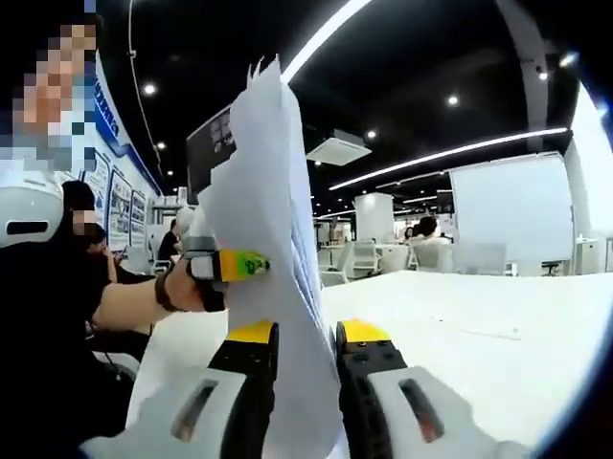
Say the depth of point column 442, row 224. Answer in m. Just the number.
2.47

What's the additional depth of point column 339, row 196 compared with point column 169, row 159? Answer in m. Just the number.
1.82

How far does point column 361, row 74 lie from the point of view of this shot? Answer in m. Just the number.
1.87

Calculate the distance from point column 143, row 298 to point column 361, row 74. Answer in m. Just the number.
2.81

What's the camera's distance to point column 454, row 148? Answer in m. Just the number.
3.02

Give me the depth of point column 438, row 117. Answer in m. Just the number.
2.42

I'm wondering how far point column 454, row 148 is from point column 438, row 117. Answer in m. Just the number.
1.04

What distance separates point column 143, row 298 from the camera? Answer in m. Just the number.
0.22

